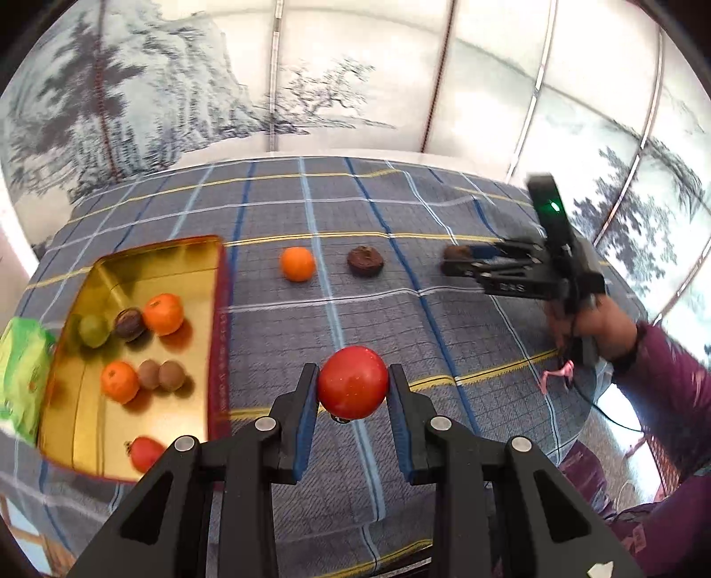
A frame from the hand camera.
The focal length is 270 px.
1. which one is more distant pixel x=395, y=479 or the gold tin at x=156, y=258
the gold tin at x=156, y=258
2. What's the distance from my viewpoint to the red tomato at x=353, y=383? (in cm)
9.9 centimeters
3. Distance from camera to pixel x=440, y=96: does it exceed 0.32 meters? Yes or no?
yes
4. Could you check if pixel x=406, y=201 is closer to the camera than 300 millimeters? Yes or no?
no
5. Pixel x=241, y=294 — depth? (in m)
0.271 meters
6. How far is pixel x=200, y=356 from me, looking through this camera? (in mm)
217 millimeters
